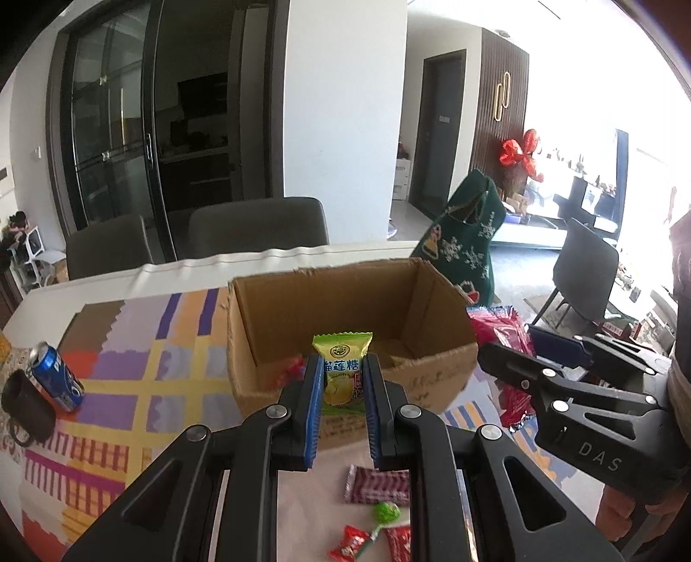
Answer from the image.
**Question:** Tell me the distance between the camera and the green lollipop at 386,512. Give it in inches. Roughly is fine.
**Answer:** 7

**Question:** Tell me the distance between the camera and the dark red wrapper at 377,484. Give it in inches. Roughly is fine.
**Answer:** 9

**Question:** Tell me the distance between the camera and the green candy packet at 340,372. Give it in inches. Roughly is fine.
**Answer:** 5

**Question:** Tell me the distance between the camera and the bag at 501,328. Give it in inches. Roughly is fine.
**Answer:** 5

